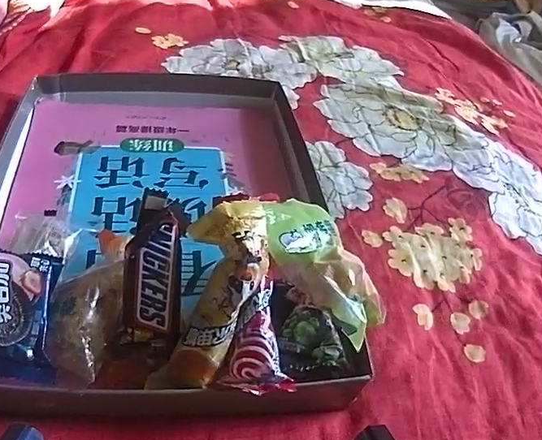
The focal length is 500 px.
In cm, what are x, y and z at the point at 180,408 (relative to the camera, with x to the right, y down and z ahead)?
(-4.4, 9.3, 23.2)

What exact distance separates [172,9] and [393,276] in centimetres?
47.8

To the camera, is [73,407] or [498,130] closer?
[73,407]

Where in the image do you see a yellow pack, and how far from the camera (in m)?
[226, 304], 0.222 m

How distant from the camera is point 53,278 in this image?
0.24 m

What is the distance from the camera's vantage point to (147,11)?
0.60 meters

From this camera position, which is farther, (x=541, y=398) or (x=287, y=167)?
(x=287, y=167)

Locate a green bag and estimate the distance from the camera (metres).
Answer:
[307,239], 0.261 metres

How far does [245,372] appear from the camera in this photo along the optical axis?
226 millimetres

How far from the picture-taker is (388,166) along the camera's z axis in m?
0.43

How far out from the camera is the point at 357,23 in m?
0.71

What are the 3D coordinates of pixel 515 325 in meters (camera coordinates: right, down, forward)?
(0.180, 0.070, 0.330)

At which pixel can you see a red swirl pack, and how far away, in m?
(252, 356), 0.227 m

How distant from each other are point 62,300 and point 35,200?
129 millimetres

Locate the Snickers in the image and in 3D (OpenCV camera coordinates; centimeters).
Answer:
(150, 287), at (-5.7, 3.2, 23.0)

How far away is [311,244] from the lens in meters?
0.26

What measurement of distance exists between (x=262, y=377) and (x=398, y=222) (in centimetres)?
19.9

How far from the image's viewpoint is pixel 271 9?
68.9 cm

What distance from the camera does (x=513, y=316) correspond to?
338mm

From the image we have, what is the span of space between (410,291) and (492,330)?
6.7 cm

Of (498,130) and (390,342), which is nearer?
(390,342)
